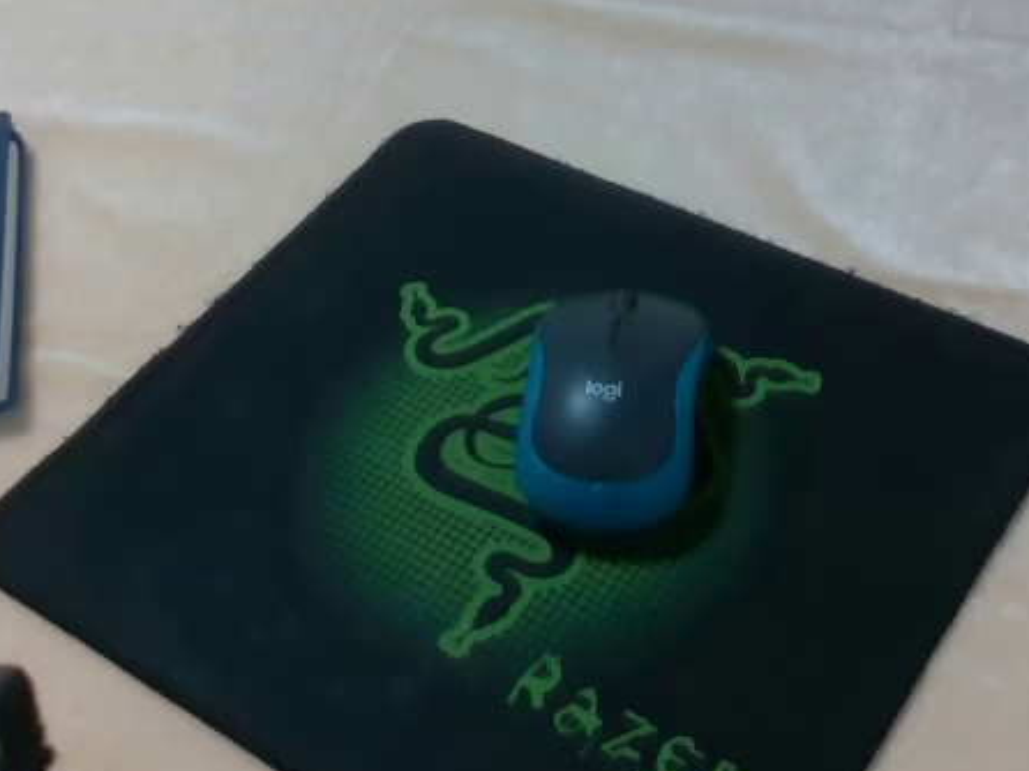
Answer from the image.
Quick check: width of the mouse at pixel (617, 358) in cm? 5.3
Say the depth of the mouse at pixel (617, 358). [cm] 42.6
